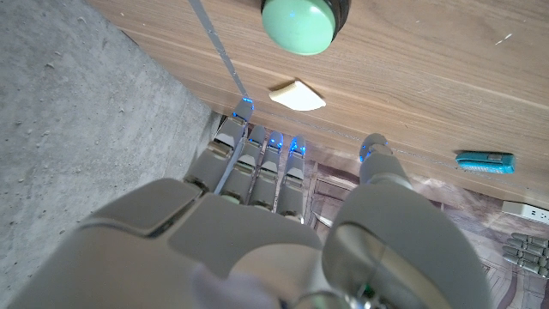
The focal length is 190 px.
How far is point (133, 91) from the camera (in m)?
0.453
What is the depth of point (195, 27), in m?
0.289
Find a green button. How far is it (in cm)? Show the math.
Position in the image: (298, 20)
Edge pixels: (264, 27), (334, 27)
Span in pixels = 334 − 264 = 70 px
Real span ≈ 6.8 cm
Distance = focal length × real span / span in pixels = 190 × 6.8 / 70 = 18.5 cm
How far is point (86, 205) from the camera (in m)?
0.418
